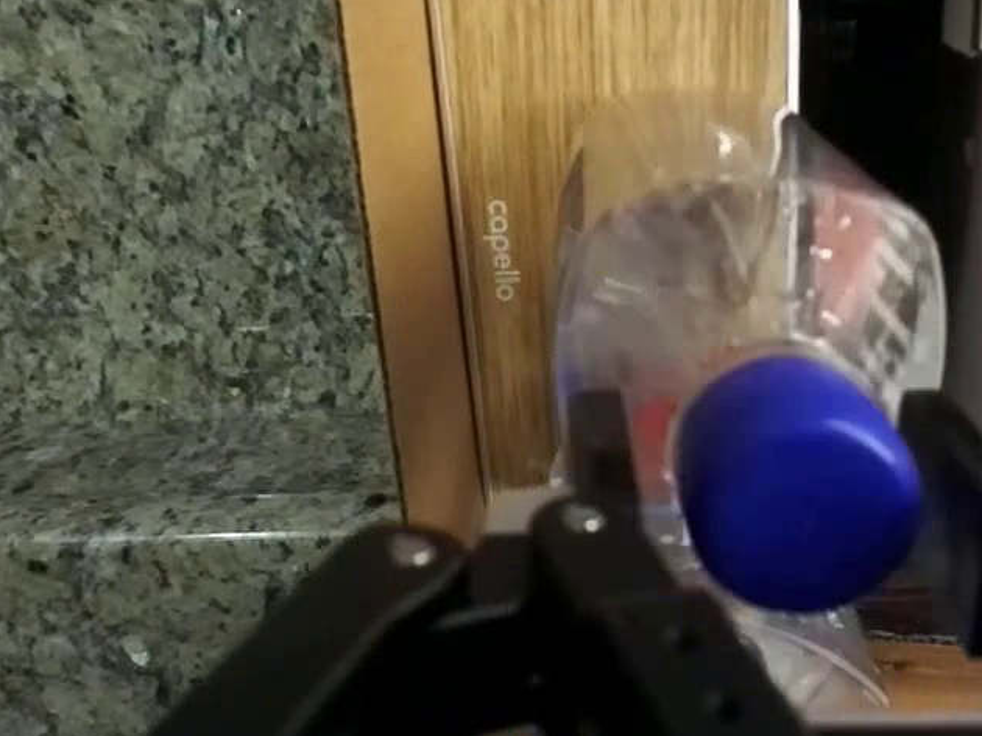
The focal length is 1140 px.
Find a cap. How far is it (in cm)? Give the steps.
Position in the image: (797, 473)
Edges: (691, 535), (896, 432)
Span in pixels = sqrt((896 - 691)^2 + (535 - 432)^2) = 229 px
Actual span: about 3.0 cm
Depth = focal length * actual span / span in pixels = 1140 * 3.0 / 229 = 14.9 cm
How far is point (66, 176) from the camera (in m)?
0.493
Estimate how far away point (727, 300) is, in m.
0.181
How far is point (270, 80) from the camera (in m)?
0.474
